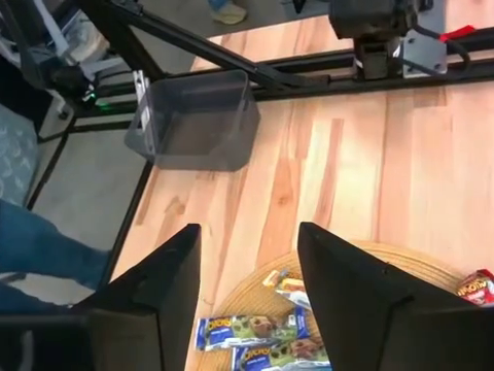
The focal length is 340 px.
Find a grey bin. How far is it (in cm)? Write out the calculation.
Position in the image: (198, 135)
Edges: (133, 120), (259, 120)
Size in the image = 259 - 133 = 126 px
Physical size: about 21.2 cm
Depth = focal length * physical size / size in the image = 340 * 21.2 / 126 = 57.2 cm
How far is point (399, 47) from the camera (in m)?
0.440
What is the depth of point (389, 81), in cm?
46.0
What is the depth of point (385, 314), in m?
0.060
